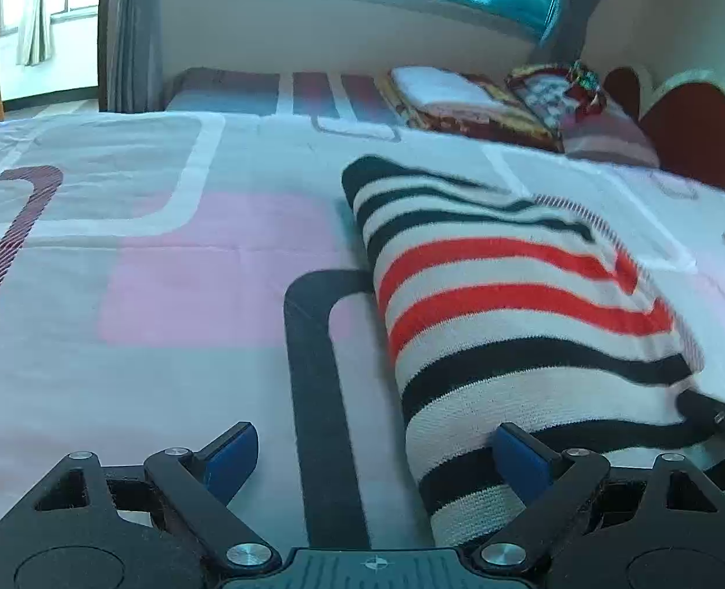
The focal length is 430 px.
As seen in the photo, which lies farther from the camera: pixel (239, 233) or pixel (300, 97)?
Pixel (300, 97)

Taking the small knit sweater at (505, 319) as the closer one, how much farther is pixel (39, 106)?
~87.5 inches

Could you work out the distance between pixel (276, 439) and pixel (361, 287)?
~4.8 inches

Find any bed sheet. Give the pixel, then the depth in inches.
(144, 272), 10.2 inches

